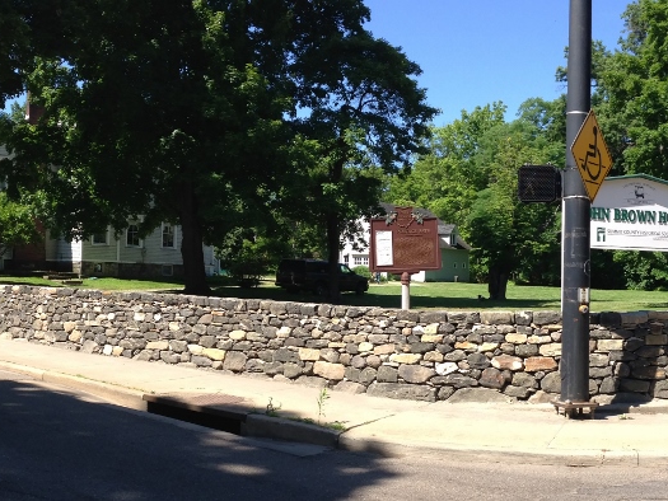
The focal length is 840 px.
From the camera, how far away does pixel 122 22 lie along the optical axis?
73.9 feet

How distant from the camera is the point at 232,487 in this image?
632 cm

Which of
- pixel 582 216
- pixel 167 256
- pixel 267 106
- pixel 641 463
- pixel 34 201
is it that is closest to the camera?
pixel 641 463

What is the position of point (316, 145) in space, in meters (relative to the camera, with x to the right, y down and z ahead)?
(-0.49, -2.83, 22.53)

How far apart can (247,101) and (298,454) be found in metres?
15.7

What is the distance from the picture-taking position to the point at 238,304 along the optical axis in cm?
1174

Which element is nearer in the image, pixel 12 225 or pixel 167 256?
pixel 12 225

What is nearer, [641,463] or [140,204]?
[641,463]

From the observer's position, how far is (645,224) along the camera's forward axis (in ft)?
35.1

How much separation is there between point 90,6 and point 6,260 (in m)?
20.6

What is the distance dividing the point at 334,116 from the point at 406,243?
14.6 m

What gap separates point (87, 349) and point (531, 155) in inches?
1939

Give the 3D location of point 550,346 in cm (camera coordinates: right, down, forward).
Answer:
(243, 108, 949)

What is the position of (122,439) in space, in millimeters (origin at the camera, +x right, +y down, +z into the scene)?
(-2015, 1802, 7907)

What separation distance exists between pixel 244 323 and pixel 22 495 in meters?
6.01

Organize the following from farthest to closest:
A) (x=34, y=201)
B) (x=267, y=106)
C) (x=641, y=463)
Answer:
(x=34, y=201)
(x=267, y=106)
(x=641, y=463)

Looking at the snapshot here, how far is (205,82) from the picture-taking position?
2234 cm

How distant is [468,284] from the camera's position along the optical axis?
193ft

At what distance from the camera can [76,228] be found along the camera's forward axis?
1078 inches

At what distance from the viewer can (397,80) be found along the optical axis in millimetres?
25625

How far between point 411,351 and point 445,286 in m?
40.4

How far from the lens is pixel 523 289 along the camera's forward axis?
48.6 m

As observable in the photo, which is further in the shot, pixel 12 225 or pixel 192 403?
pixel 12 225
